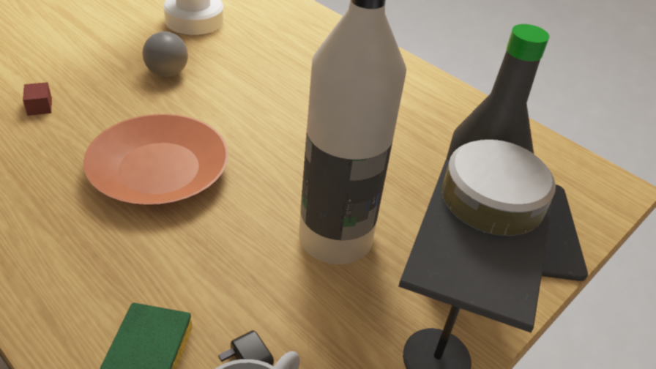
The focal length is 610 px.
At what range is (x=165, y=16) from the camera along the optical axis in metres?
1.034

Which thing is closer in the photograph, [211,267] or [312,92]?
[312,92]

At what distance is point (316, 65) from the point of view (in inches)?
21.74

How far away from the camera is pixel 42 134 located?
2.668 ft

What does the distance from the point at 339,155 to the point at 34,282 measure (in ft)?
1.134

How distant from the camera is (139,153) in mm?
795

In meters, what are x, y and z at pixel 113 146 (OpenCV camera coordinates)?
(-0.275, -0.049, 0.788)

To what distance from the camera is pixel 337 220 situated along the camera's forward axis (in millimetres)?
643

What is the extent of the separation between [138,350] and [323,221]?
221 mm

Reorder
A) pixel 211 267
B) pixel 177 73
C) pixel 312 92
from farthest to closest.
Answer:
1. pixel 177 73
2. pixel 211 267
3. pixel 312 92

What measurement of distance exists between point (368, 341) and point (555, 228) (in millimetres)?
291

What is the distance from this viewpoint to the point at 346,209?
633 millimetres

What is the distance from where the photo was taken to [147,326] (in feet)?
1.911

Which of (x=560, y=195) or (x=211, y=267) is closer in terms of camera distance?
(x=211, y=267)

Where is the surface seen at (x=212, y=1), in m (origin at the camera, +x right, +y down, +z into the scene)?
(-0.198, -0.315, 1.055)

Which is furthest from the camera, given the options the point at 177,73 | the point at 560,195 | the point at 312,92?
the point at 177,73

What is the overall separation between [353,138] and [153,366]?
0.275m

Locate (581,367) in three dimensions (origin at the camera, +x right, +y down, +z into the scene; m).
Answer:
(0.602, 0.434, 1.458)

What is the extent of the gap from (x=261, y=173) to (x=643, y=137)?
1843 millimetres

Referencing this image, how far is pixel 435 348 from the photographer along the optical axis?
1.963 feet

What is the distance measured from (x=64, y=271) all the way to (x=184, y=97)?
13.39 inches

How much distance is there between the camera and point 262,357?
0.576 m

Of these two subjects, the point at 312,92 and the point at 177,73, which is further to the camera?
the point at 177,73
